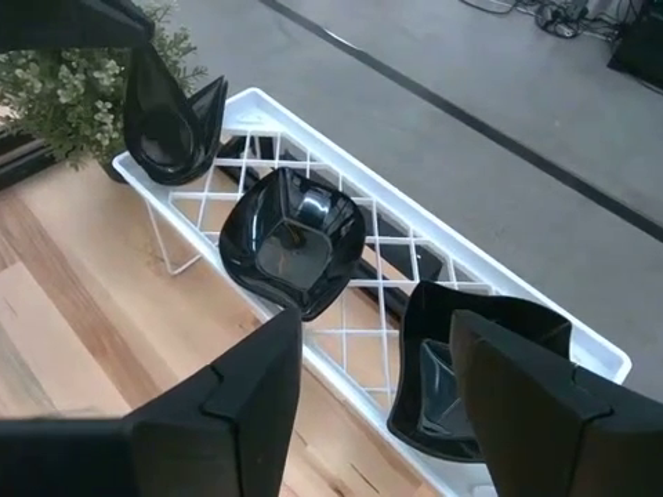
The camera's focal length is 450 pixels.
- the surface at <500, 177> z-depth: 176.8 centimetres
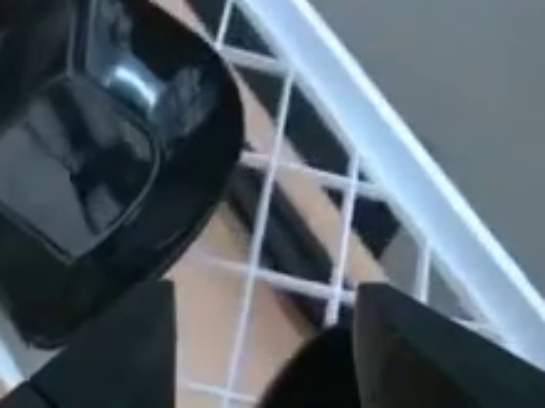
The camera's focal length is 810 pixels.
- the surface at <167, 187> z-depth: 19.9 centimetres
